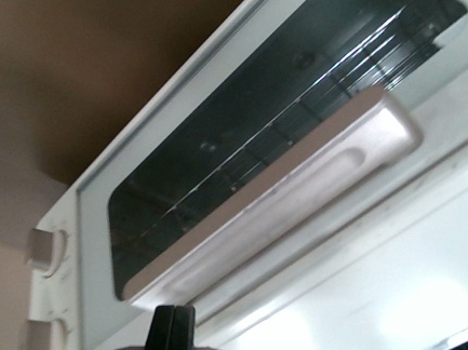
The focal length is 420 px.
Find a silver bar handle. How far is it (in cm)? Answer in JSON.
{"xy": [289, 194], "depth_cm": 15.0}
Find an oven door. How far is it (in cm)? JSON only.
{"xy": [128, 162], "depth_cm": 29.7}
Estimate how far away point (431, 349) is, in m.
0.262
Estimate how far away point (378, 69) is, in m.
0.182
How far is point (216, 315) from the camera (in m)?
0.178
